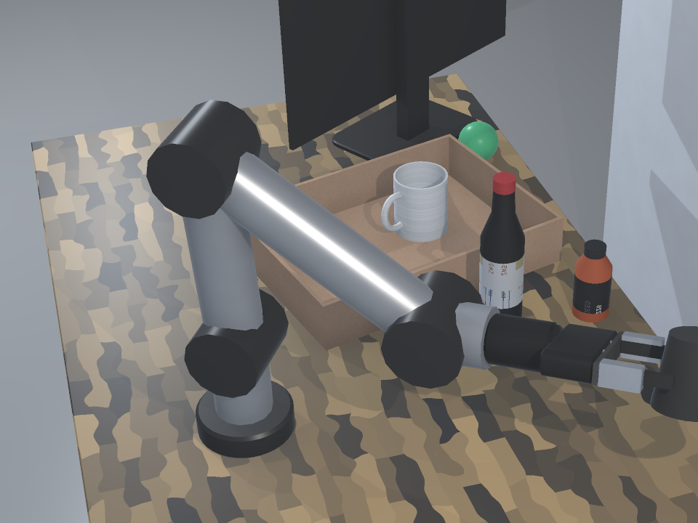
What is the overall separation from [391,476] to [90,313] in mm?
552

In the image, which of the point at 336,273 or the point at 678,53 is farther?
the point at 678,53

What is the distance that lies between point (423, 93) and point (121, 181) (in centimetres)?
52.9

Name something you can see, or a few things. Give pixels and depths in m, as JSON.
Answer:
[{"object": "mug", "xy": [419, 202], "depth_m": 2.004}, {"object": "monitor", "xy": [376, 66], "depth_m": 2.194}]

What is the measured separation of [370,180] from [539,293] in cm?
35.6

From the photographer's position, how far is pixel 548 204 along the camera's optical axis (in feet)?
6.97

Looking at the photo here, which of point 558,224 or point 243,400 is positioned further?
point 558,224

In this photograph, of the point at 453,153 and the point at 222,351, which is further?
the point at 453,153

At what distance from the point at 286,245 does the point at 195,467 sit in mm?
341

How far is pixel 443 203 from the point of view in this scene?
6.645 ft

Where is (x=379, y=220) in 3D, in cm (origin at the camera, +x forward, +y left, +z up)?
(209.9, -4.8, 6.4)

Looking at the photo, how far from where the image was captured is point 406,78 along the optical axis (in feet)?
7.29

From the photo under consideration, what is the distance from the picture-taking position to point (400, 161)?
213.7cm

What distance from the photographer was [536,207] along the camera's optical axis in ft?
6.55

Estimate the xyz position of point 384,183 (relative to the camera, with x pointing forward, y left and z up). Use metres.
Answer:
(2.143, -0.057, 0.125)

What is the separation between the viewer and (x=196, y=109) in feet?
4.95

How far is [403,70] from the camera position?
7.280ft

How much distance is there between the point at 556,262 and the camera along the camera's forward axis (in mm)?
1991
